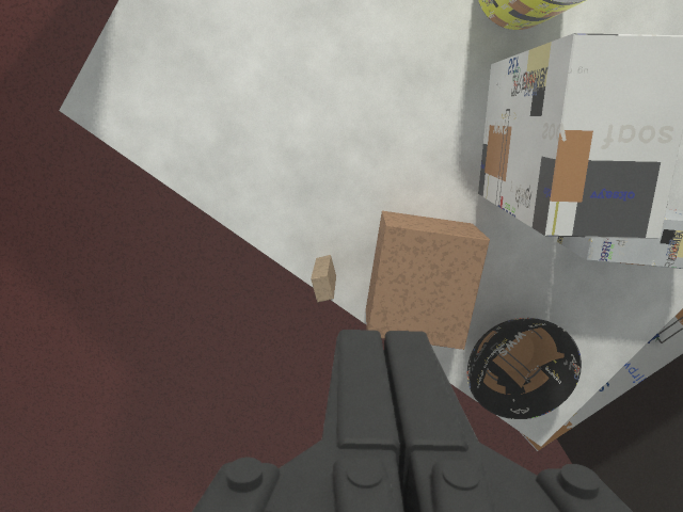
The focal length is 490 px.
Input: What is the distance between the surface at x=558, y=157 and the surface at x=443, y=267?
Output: 0.148 m.
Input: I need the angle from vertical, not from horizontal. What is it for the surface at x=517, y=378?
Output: 46°.
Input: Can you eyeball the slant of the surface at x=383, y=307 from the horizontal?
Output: 0°.
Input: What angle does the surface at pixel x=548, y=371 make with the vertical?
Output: 42°.
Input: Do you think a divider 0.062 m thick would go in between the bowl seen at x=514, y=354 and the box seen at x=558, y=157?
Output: Yes.
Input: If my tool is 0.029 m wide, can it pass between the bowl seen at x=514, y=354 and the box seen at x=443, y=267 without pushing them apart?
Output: No.
